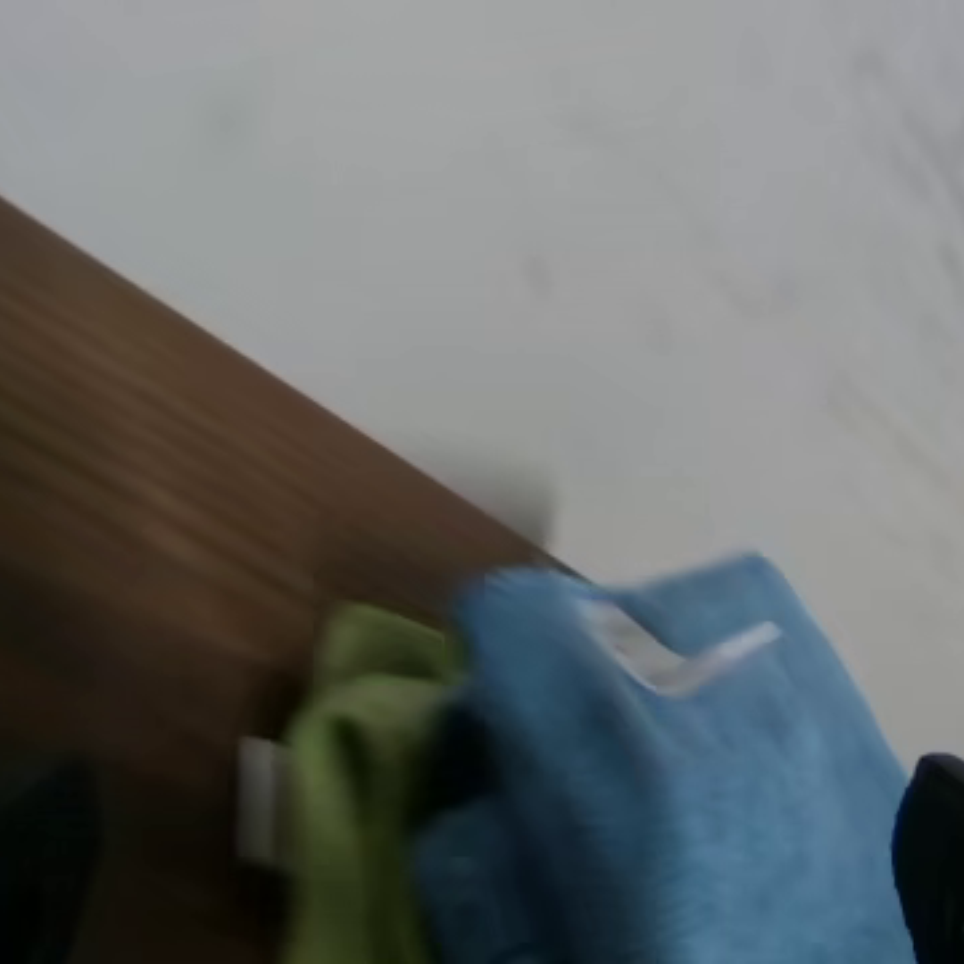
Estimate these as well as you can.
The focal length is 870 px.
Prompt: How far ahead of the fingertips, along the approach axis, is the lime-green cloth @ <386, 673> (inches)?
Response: 2.9 inches

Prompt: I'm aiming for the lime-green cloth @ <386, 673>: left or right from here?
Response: left

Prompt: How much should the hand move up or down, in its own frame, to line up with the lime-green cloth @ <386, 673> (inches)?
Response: 1.6 inches down

